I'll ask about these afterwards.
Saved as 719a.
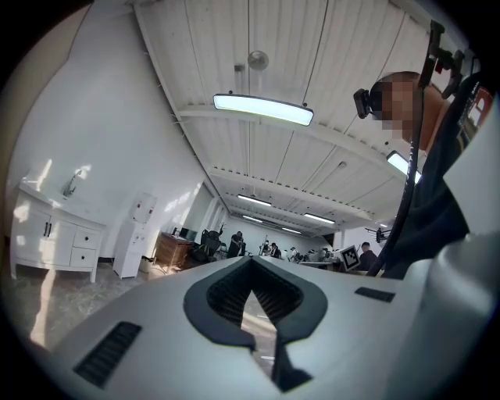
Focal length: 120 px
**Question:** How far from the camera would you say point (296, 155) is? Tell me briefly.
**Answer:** Depth: 2.14 metres.

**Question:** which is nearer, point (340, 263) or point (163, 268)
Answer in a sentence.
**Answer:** Point (340, 263) is in front.

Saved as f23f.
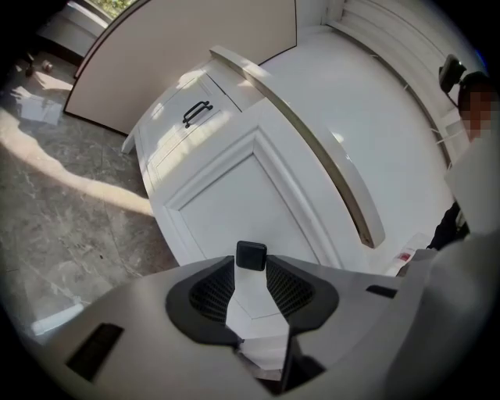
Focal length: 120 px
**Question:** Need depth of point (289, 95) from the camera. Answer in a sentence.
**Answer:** The camera is 0.25 metres from point (289, 95).

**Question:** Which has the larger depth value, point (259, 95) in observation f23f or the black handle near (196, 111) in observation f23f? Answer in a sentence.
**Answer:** The black handle near (196, 111) in observation f23f sits farther back.

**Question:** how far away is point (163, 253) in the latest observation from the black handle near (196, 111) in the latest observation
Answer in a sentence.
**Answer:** It comes to 0.69 metres.

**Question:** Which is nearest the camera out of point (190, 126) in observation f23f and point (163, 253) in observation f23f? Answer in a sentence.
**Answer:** Point (190, 126) in observation f23f is nearer the lens.

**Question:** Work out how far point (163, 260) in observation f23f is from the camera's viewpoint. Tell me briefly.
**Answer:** Estimated at 0.50 metres.

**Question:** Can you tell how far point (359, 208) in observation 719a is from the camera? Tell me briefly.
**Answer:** About 3.02 metres from the camera.

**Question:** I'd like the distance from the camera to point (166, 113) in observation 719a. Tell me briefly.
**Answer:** Somewhere near 1.56 metres.

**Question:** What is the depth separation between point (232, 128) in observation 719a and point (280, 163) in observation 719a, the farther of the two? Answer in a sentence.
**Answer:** Point (280, 163) in observation 719a sits 0.50 metres further back.

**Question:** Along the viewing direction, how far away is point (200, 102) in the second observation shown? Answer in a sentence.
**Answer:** The depth is 0.34 metres.

